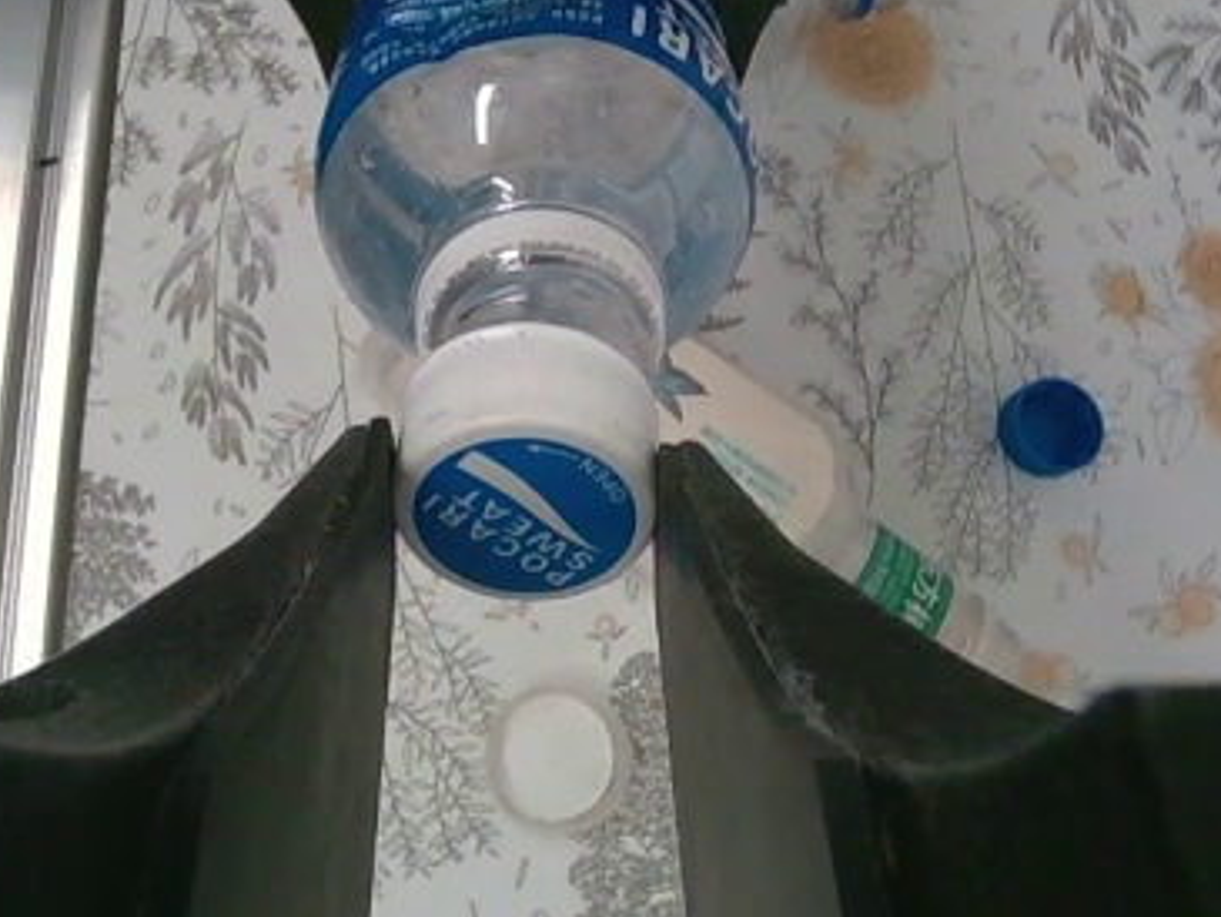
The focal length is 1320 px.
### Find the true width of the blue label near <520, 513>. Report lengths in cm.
2.3 cm.

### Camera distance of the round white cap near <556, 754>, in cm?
4.2 cm.

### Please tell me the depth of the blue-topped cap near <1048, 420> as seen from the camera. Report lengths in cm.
42.3 cm.

